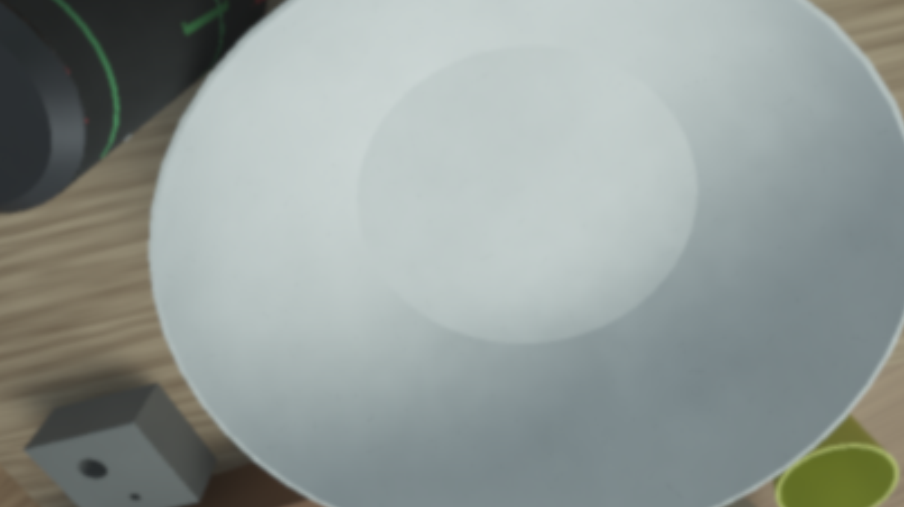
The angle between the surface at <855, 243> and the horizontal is 71°.
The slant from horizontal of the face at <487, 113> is 0°.
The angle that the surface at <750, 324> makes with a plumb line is 41°.
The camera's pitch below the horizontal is 56°.
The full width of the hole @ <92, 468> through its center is 1.5 cm.
